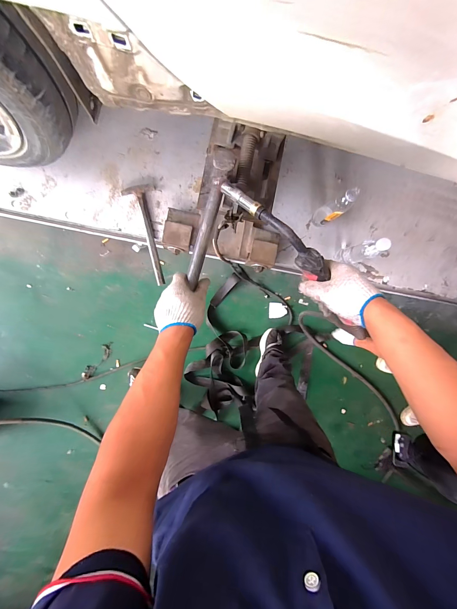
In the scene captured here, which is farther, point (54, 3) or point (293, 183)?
point (293, 183)

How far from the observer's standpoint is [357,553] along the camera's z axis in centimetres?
20.0

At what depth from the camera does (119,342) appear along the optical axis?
1.311 metres

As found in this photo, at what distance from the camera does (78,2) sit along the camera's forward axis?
0.929 feet

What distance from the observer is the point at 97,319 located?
4.241 ft

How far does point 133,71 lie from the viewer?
0.361 meters

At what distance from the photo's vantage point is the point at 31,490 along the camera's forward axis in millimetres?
1252

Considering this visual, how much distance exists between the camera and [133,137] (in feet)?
2.604

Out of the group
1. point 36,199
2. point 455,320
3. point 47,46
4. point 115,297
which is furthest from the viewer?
point 455,320

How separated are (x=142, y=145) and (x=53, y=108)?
37.6cm

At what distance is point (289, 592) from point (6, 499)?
1688mm

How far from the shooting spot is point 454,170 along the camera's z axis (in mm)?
463

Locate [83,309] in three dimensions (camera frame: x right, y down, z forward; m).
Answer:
(-0.701, 0.022, 1.288)

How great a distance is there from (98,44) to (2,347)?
1.378m

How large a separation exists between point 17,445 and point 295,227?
1.481 m

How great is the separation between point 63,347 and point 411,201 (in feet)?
5.101

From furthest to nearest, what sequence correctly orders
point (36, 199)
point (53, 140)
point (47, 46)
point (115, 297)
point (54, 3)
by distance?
point (115, 297)
point (36, 199)
point (53, 140)
point (47, 46)
point (54, 3)

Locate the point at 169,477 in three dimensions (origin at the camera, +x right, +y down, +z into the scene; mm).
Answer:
(-128, 379, 584)

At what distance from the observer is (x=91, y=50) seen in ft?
1.099

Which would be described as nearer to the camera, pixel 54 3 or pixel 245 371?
pixel 54 3

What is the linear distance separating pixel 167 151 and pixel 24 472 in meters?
1.513

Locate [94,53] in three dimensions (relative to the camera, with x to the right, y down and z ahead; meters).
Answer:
(-0.170, -0.319, 0.339)

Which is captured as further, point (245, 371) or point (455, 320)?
point (455, 320)
